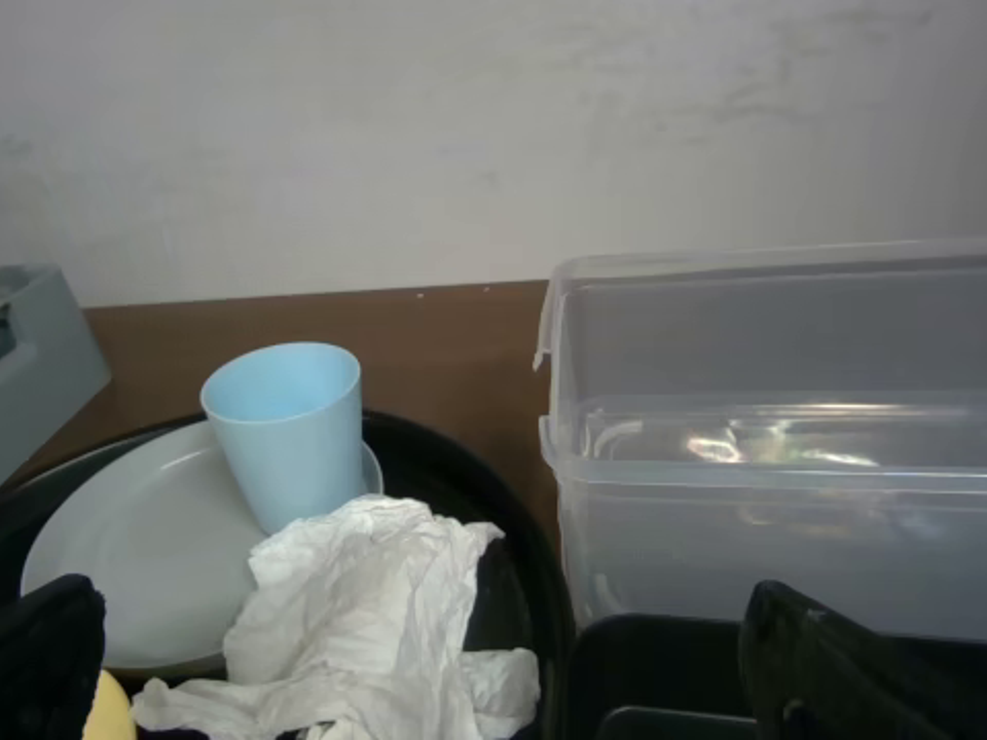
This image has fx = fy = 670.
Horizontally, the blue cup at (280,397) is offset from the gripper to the left.
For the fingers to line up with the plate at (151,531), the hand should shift fifteen centimetres to the left.
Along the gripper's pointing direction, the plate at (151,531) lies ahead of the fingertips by twenty-three centimetres.
